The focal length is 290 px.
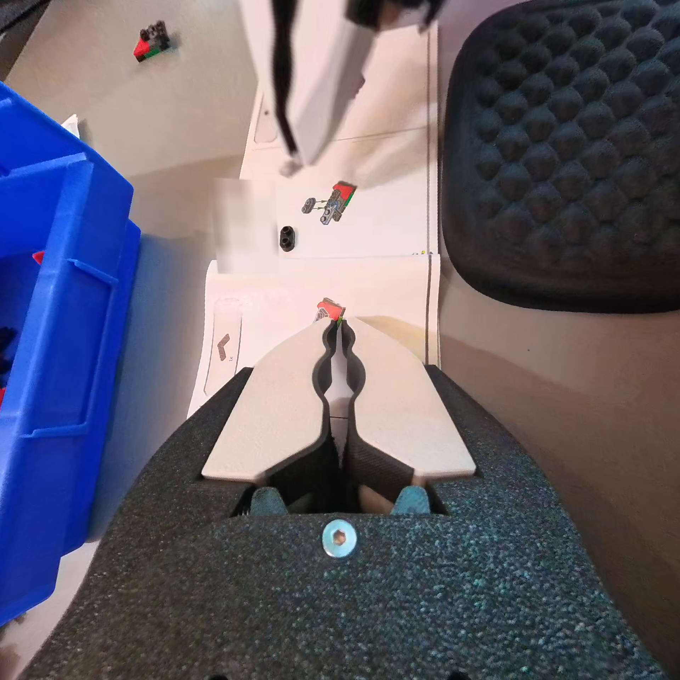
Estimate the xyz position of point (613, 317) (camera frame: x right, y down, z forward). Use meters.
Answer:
(0.123, -0.010, 0.128)

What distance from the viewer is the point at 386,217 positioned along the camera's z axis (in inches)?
6.44

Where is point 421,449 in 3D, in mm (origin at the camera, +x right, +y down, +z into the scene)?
(20, 27, 69)

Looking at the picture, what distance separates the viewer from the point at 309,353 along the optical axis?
0.102 meters

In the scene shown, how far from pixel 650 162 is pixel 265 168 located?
20.1cm

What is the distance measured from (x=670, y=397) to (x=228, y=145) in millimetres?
284

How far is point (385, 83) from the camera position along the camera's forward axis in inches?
7.48

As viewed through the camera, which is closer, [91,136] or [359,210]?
[359,210]

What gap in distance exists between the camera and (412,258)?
0.146 metres

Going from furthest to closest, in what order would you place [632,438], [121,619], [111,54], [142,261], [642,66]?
1. [111,54]
2. [142,261]
3. [642,66]
4. [632,438]
5. [121,619]

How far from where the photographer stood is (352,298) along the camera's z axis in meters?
0.151

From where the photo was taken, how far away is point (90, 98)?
0.837 feet

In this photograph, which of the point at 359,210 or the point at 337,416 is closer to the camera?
the point at 337,416

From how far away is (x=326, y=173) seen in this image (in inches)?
7.09

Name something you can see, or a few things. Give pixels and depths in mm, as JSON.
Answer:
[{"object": "table", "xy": [154, 121], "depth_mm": 229}, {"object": "black cushion", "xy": [566, 154], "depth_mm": 132}, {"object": "instruction booklet", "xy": [360, 235], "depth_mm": 164}]

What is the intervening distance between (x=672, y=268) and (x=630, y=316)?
0.022 metres

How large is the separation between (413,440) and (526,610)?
0.112ft

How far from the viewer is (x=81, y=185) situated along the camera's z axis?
14.4cm
